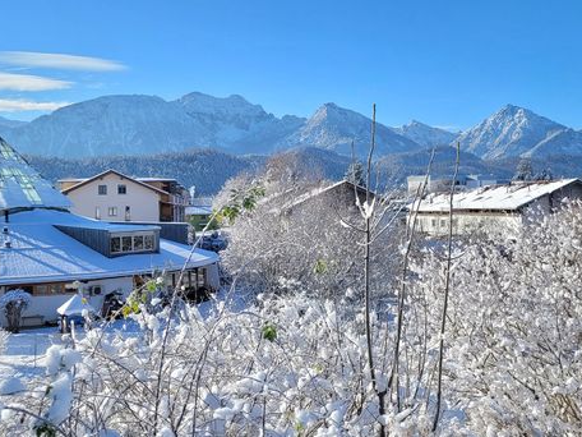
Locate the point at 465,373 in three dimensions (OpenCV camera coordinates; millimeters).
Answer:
(2083, 1855, 7412)

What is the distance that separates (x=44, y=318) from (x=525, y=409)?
2119 cm

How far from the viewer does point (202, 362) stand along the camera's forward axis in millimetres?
4171

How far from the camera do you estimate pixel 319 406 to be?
180 inches

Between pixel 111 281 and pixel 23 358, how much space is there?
819 cm

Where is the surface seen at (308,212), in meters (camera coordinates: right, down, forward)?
(0.79, -0.26, 28.29)

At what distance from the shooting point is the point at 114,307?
82.8 feet

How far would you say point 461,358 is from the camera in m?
7.50

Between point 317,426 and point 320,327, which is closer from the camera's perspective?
point 317,426

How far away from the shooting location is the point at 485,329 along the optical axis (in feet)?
26.7

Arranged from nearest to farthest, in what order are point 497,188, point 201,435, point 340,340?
1. point 201,435
2. point 340,340
3. point 497,188

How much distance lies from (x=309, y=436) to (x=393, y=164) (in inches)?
155

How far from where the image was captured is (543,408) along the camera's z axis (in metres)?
6.69

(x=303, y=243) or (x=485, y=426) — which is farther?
(x=303, y=243)

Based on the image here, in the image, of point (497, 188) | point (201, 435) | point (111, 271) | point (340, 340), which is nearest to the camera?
point (201, 435)

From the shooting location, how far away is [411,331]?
299 inches

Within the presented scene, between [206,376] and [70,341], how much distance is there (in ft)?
4.30

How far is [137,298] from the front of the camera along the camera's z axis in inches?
243

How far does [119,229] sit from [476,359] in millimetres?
22404

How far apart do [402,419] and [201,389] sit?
55.6 inches

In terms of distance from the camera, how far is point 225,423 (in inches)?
159

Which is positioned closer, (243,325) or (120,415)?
(120,415)

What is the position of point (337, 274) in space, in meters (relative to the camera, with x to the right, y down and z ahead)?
(1.71, 2.04, 22.70)
